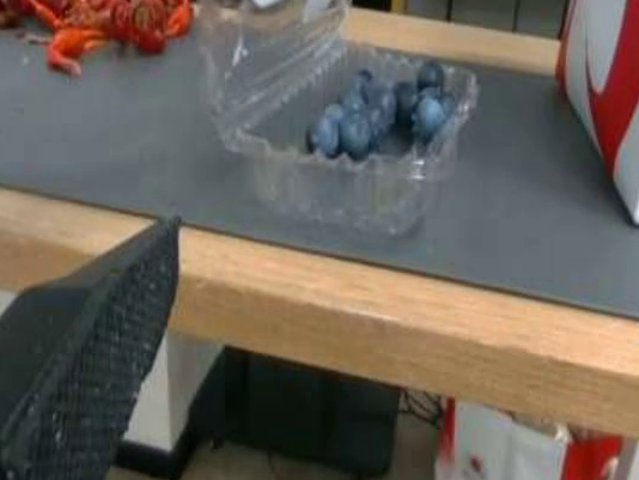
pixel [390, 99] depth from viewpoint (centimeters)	37.1
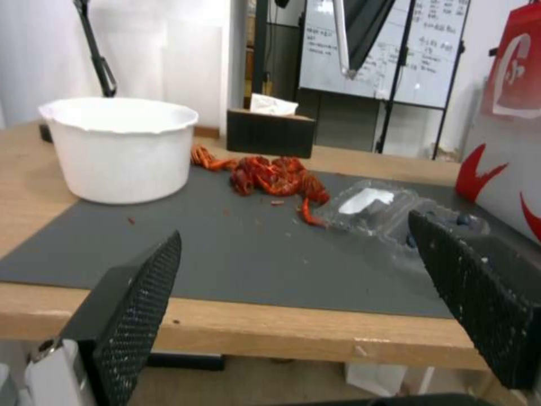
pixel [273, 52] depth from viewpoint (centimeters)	261.2
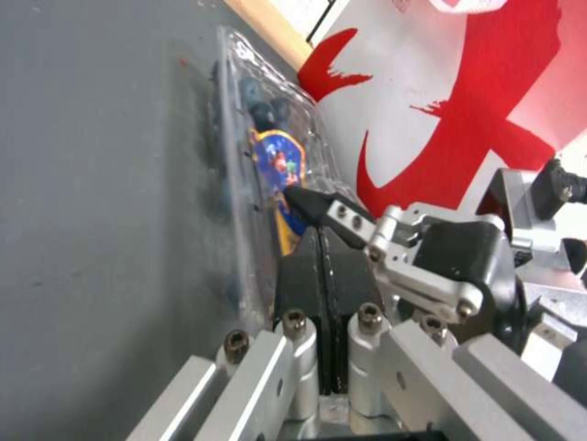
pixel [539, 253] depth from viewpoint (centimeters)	15.1
